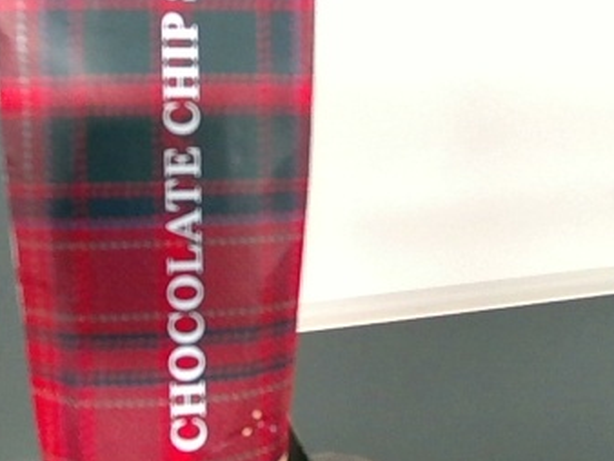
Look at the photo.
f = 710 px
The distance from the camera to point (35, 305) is 3 in.
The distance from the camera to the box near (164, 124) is 3 in.
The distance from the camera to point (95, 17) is 3 in.
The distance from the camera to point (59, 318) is 3 in.
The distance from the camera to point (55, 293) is 3 in.
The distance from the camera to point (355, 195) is 19 in.
